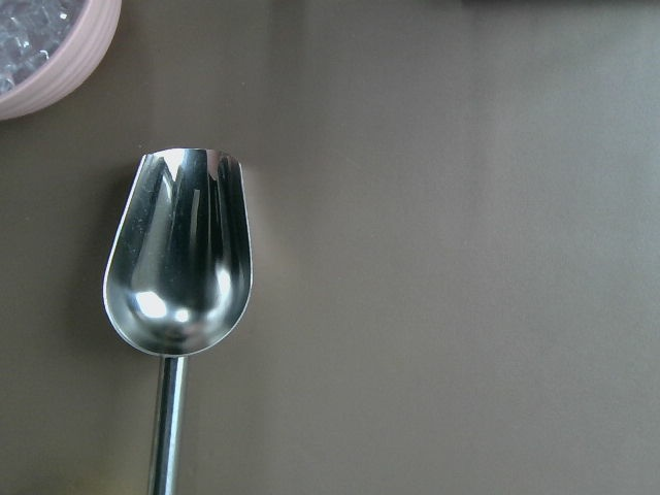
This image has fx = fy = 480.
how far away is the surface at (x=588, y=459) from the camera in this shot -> 362 mm
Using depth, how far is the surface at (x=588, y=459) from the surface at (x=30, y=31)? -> 491 mm
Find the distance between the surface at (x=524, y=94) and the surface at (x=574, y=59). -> 46 mm
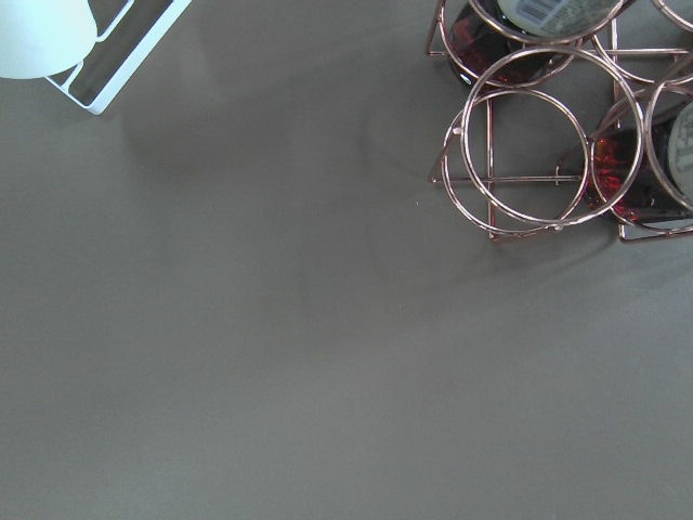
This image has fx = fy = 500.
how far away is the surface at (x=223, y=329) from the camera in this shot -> 360 mm
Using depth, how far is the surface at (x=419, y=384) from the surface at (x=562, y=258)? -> 134 mm
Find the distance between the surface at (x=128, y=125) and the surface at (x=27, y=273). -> 131 mm
